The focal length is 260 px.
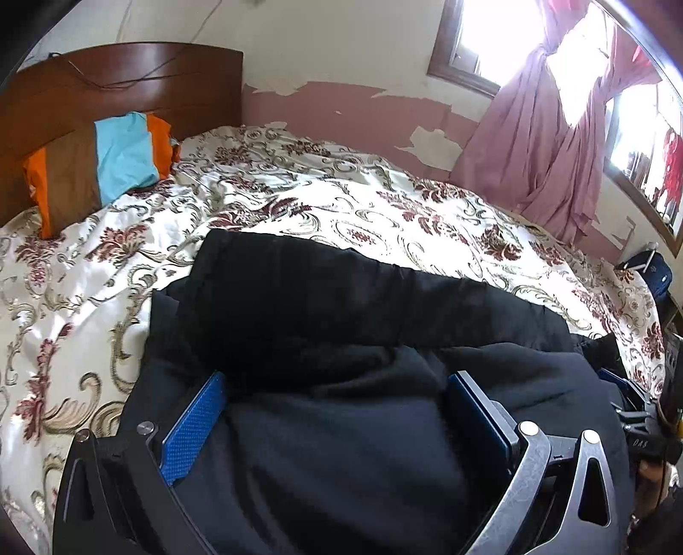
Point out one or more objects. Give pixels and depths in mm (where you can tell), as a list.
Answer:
- large dark navy padded garment (341,307)
- wooden headboard (128,81)
- floral bedspread (298,205): 360 mm

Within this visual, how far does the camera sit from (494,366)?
4.34 inches

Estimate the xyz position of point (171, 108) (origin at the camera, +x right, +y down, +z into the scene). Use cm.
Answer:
(-60.2, -68.8, 62.4)

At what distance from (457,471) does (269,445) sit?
0.070m

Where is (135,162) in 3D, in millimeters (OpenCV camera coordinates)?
(-537, -362, 474)

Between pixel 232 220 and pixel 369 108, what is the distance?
2.951ft

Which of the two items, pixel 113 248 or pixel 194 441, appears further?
pixel 113 248

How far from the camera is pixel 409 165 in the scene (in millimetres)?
977

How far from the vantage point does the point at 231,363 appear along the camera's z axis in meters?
0.111

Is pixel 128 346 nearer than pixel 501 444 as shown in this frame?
No

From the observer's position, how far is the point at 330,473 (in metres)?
0.076

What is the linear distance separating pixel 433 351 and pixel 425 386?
21 mm

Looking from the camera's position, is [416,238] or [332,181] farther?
[332,181]

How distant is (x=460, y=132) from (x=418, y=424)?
1.118m

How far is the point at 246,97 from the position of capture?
3.196ft

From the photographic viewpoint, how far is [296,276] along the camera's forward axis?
0.110m

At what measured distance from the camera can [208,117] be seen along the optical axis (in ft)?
2.680

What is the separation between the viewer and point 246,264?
0.112 meters
